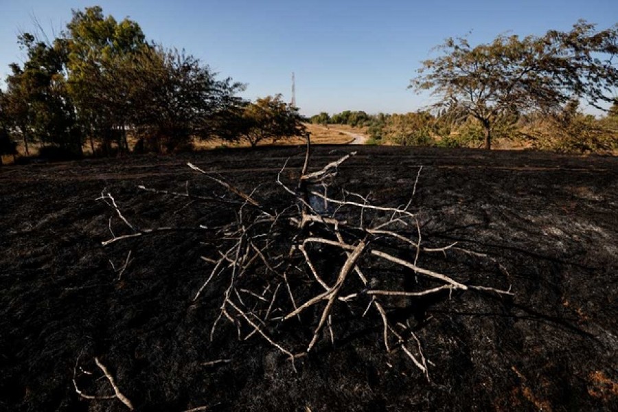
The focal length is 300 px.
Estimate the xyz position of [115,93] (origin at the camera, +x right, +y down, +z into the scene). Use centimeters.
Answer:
(-811, -469, 1270)

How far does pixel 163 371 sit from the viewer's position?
2.13 metres

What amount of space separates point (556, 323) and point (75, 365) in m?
3.66

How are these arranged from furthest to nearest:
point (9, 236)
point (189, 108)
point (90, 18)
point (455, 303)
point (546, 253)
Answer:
point (90, 18) → point (189, 108) → point (9, 236) → point (546, 253) → point (455, 303)

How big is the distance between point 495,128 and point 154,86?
51.0 feet

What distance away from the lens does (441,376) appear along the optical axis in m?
2.06

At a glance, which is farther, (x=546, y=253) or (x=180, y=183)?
(x=180, y=183)

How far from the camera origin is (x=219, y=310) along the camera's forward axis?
8.71ft

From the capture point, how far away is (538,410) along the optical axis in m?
1.87

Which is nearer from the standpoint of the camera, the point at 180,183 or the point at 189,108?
the point at 180,183

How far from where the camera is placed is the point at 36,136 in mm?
15680

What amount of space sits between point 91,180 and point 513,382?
24.1ft

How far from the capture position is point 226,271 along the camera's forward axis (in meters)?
3.14

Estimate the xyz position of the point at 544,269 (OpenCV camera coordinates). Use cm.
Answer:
(236, 64, 305)

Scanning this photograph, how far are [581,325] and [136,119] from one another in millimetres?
14892

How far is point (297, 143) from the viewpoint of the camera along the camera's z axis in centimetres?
1973

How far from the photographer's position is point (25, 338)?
2389mm

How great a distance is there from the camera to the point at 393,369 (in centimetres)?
212

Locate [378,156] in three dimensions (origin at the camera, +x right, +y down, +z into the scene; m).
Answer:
(1.91, -1.36, 8.33)

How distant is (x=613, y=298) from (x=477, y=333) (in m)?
1.40

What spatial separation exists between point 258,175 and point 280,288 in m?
3.94

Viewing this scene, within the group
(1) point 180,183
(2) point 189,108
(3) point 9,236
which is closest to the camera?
(3) point 9,236

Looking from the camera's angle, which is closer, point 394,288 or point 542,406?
point 542,406
